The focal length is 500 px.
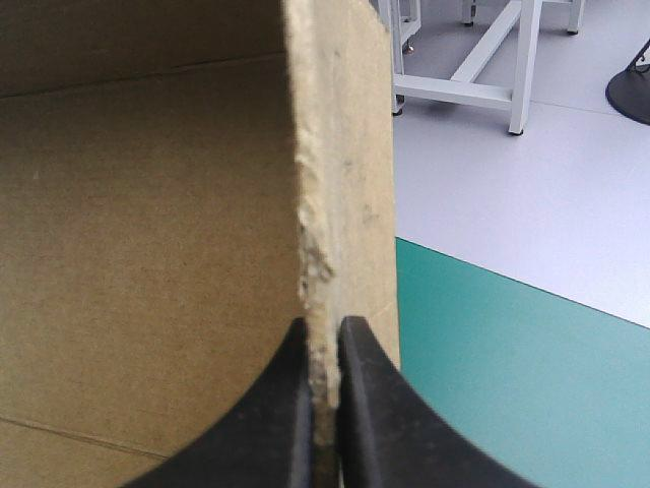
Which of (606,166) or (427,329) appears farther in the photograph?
(606,166)

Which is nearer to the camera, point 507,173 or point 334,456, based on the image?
point 334,456

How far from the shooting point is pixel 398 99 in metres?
2.812

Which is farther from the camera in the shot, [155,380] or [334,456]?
[155,380]

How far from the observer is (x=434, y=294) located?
2.223 ft

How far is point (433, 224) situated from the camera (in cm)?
211.5

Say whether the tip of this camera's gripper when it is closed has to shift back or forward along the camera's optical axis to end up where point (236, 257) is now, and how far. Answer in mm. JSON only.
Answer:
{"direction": "forward", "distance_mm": 89}

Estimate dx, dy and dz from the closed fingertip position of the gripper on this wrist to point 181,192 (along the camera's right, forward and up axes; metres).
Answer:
(-0.063, 0.095, 0.044)

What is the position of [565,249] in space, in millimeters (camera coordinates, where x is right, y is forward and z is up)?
(892, 1869, -108)

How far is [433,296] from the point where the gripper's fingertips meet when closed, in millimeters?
577

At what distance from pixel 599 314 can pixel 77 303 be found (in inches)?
23.28

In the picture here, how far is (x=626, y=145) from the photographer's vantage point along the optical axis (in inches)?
87.69

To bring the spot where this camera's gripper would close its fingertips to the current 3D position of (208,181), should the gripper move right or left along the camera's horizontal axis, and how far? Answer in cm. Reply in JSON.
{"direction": "left", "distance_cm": 5.0}

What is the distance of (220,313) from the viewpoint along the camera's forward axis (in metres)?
0.215

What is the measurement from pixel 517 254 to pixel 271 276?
6.102ft

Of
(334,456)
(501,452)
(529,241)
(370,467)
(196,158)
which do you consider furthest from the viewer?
(529,241)

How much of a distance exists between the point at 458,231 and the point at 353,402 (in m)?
2.048

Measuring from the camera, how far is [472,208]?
2.137m

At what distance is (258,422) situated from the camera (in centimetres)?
7.5

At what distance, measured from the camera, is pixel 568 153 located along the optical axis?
7.490 feet

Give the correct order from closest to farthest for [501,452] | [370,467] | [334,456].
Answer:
1. [370,467]
2. [334,456]
3. [501,452]

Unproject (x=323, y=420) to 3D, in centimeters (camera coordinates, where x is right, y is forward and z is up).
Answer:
(0.0, 9.3, -3.7)

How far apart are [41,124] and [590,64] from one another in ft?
10.114

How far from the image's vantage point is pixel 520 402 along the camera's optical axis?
55.4 cm

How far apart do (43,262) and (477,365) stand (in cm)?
49.3

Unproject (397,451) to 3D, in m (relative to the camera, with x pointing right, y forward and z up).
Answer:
(0.010, 0.068, -0.031)

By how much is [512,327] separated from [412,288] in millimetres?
135
